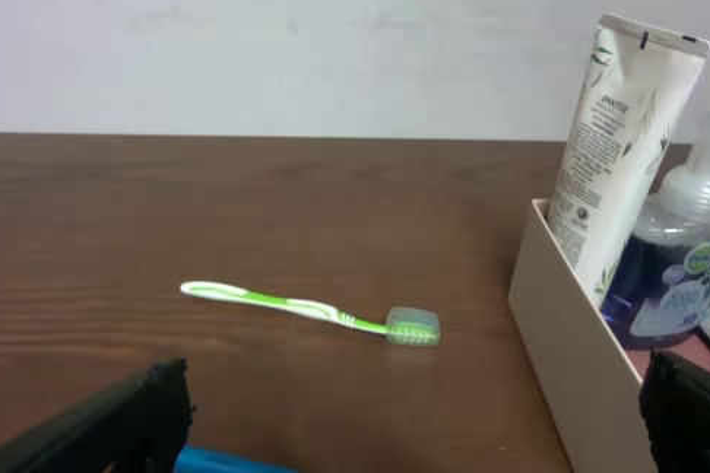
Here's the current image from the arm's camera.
- In normalised coordinates running from -1 at the left edge to +1 at the right edge, is the white tube seen at (647, 59)'s horizontal coordinate negative or positive?
Options: negative | positive
- positive
- After applying np.flipud to the image, which would appear higher, the bottle seen at (690, 231) or the white tube seen at (647, 59)?
Options: the white tube | the bottle
- the bottle
- Is the green-and-white toothbrush seen at (411, 329) the wrong answer to 'which is more to the left in this image, the green-and-white toothbrush seen at (411, 329) or the white tube seen at (647, 59)?'
Options: no | yes
- no
- Sweeping the green-and-white toothbrush seen at (411, 329) farther from the bottle seen at (690, 231): fingers go on which side of the green-and-white toothbrush seen at (411, 329), right or left, in the camera view?
Options: left | right
- right
- Which direction, right or left, do you sweep the bottle seen at (690, 231) to get it closer to the gripper, as the camera sees it?
Options: right | left
- left
